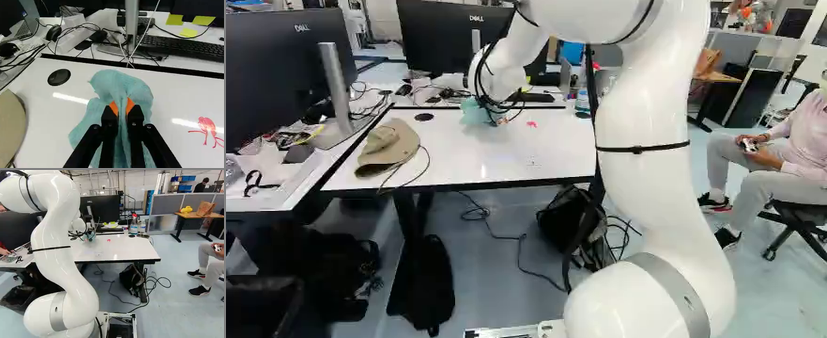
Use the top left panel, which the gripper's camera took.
1. distance camera the monitor stand at (x=131, y=18)
Measure in centimeters. Roughly is fine. Leave out the unit.
33
2. distance camera the point at (x=161, y=152)
Measure in centimeters. Roughly is fine. Leave out the unit.
9
3. distance camera the point at (x=161, y=25)
Measure in centimeters. Roughly is fine. Leave out the unit.
57
4. distance camera the point at (x=202, y=138)
Measure in centimeters. Roughly is fine. Leave out the unit.
22
